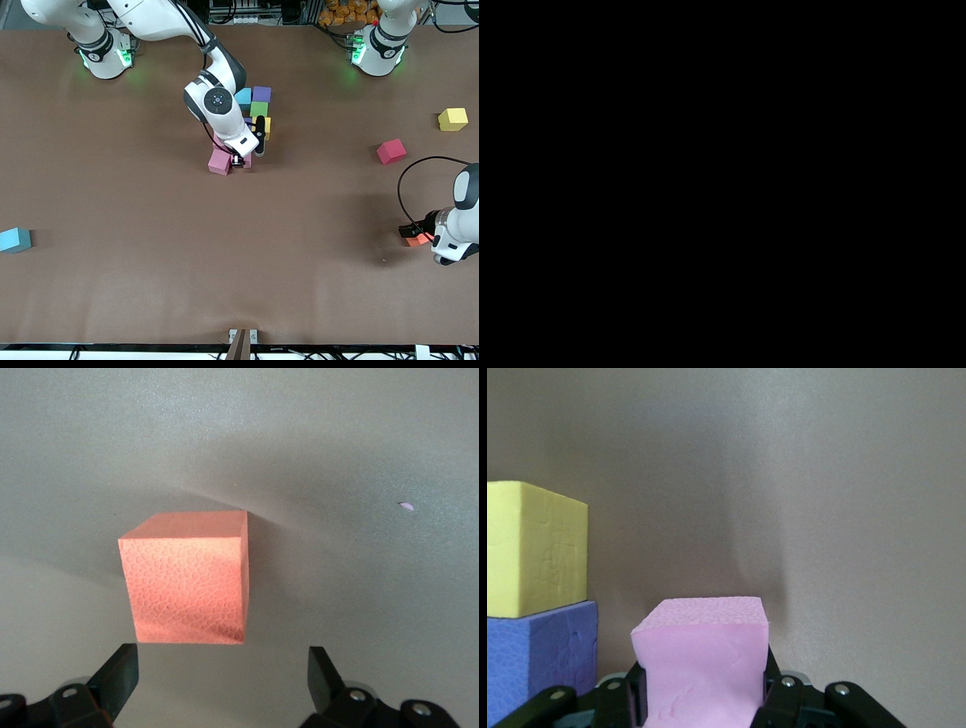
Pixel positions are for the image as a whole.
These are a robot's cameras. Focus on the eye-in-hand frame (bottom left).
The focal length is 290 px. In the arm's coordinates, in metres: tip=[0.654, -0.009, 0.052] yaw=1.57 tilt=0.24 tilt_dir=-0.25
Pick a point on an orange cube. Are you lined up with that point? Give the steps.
Orange cube: at (187, 577)
Going straight down, the gripper lands at: (232, 611)
Gap right in the image ~ -0.015 m
Gap up in the image ~ 0.054 m
Image right, in the arm's axes = (cos(yaw), sin(yaw)) = (cos(1.57), sin(1.57)) = (0.001, 1.000)
Image up, in the arm's axes = (-sin(yaw), cos(yaw)) = (-1.000, 0.001)
Move = gap right * image right + gap up * image up = -0.015 * (0.001, 1.000) + 0.054 * (-1.000, 0.001) = (-0.054, -0.015) m
Target = tip + move = (0.654, -0.009) + (-0.054, -0.015) = (0.600, -0.024) m
Length of the move = sqrt((-0.054)**2 + (-0.015)**2) = 0.056 m
Lined up (within 0.02 m)? 0.056 >= 0.02, so no
